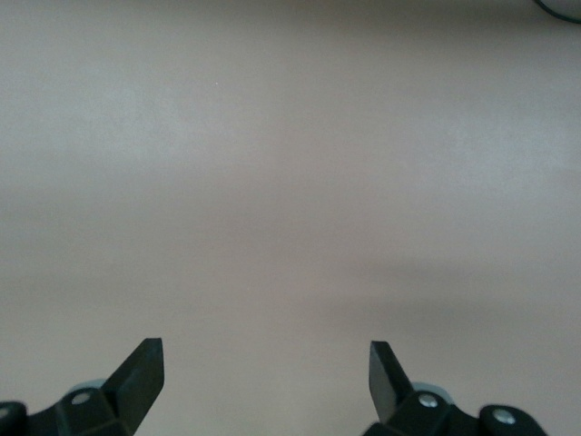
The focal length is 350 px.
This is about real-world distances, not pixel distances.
How far does the spot at pixel [338, 62] sit from the spot at pixel [79, 341]? Approximately 65.3 centimeters
I'd like to know the distance between the spot at pixel [276, 138] and the spot at pixel [414, 126]. Approximately 22.9 centimeters
Compare the depth of the spot at pixel [371, 358] and the spot at pixel [305, 190]; which is closer to the camera? The spot at pixel [371, 358]
How far is the spot at pixel [276, 138] from me, looking through this camera? Approximately 57.9 centimeters
